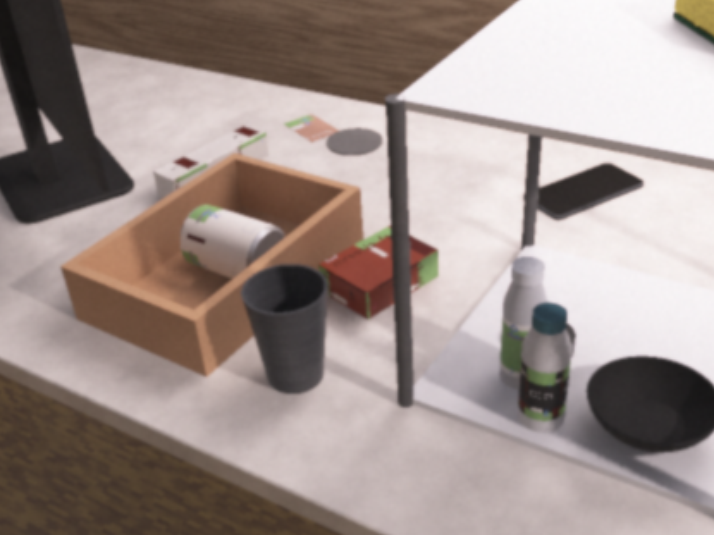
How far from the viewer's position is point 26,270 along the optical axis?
1111mm

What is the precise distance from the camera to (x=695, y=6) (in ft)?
2.49

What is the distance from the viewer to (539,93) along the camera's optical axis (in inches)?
27.01

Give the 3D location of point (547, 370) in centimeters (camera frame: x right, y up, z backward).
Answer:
(16.6, -9.0, -77.8)

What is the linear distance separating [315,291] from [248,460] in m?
0.18

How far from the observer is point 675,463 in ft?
2.56

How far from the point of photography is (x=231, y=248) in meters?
1.01

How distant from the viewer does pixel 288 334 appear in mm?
839

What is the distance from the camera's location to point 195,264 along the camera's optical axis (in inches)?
41.91

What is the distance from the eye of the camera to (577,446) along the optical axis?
805 mm

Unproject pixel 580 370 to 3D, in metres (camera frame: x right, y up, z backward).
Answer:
(0.222, -0.103, -0.888)

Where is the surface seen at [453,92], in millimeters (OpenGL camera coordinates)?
(74, 135, -699)

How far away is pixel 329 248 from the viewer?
3.479 feet
